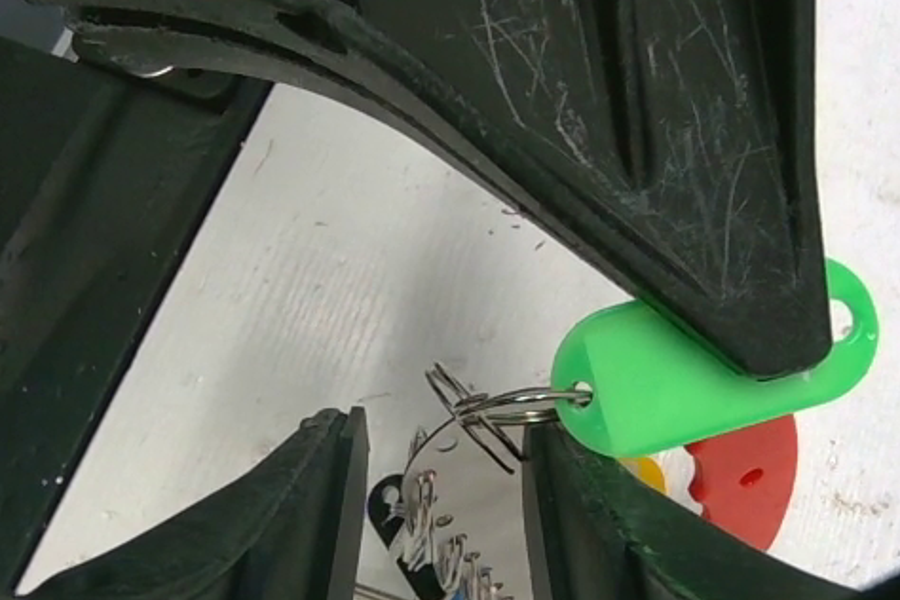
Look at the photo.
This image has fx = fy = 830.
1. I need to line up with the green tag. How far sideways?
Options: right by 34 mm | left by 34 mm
right by 34 mm
